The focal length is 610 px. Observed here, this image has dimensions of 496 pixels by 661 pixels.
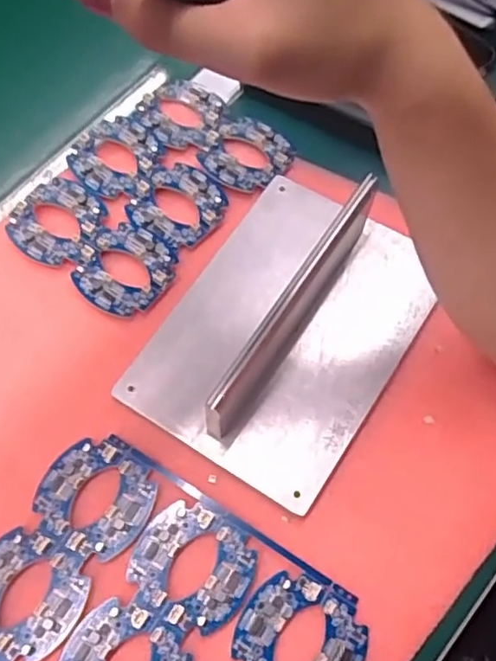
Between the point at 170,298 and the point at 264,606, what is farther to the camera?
the point at 170,298

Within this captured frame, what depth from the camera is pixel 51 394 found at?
1.232 ft

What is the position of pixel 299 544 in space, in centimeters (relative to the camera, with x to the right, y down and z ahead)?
(2.8, 12.4, 34.2)

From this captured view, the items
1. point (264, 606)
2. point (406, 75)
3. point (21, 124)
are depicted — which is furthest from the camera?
point (21, 124)

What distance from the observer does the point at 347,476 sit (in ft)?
1.189

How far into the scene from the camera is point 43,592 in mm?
320

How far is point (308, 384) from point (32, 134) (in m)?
0.593

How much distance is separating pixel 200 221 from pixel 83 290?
0.096m

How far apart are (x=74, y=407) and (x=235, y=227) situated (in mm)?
170

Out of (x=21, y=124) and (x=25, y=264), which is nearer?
(x=25, y=264)

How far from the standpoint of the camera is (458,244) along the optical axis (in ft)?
0.960

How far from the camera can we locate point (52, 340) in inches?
15.41

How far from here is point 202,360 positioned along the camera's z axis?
0.382 metres

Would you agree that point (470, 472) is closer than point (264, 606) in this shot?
No

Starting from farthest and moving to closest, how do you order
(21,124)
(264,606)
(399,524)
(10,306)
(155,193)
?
(21,124), (155,193), (10,306), (399,524), (264,606)

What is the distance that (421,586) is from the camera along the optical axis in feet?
1.109

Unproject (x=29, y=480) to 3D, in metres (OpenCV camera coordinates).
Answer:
(-0.134, 0.092, 0.351)

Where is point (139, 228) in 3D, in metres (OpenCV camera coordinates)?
(-0.079, -0.070, 0.429)

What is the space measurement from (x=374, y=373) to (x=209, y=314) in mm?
110

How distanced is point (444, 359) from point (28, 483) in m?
0.271

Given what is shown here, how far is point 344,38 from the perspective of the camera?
0.214 m

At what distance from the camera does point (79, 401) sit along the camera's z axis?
37.4 cm

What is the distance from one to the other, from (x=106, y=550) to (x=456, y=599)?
0.198 metres
